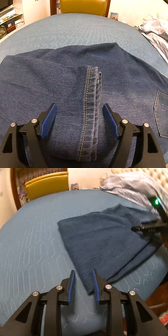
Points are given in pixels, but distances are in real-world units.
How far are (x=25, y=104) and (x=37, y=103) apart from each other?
0.080ft

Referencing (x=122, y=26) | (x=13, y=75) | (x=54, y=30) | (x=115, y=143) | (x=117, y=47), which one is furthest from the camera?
(x=122, y=26)

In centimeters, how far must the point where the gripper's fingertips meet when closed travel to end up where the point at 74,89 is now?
3.3

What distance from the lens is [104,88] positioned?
141mm

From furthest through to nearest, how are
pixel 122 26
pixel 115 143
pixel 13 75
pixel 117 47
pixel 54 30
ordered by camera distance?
1. pixel 122 26
2. pixel 54 30
3. pixel 117 47
4. pixel 13 75
5. pixel 115 143

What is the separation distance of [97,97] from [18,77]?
16.6 centimetres

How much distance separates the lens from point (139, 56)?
26.2 cm

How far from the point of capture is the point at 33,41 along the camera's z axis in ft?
0.837

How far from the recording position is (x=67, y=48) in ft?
0.615

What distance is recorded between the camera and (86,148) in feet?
0.245

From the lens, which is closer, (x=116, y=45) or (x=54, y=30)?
(x=116, y=45)

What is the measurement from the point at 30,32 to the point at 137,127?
23.94 inches

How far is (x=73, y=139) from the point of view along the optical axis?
85 mm

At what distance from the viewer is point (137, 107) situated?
0.411 ft

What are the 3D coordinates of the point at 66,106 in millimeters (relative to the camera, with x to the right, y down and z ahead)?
(-26, 34, 116)

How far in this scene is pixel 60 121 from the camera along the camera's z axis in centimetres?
10.0

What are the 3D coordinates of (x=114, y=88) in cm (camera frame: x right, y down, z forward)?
(5.8, 0.8, 14.3)

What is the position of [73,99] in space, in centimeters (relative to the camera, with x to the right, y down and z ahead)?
(-1.6, 2.4, 12.0)

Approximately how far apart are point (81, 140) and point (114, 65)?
0.162 m

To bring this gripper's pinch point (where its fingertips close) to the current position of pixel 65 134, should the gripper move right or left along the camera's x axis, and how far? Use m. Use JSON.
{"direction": "left", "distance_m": 0.021}

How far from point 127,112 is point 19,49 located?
39.9cm

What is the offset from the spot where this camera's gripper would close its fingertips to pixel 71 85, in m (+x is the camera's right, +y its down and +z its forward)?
(-0.018, -0.038, 0.008)

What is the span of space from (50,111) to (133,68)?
208mm

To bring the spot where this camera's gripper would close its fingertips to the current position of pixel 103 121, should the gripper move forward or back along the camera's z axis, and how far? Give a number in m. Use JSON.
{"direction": "back", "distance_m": 0.023}

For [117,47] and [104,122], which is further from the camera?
[117,47]

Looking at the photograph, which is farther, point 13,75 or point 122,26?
point 122,26

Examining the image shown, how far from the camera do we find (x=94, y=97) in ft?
0.381
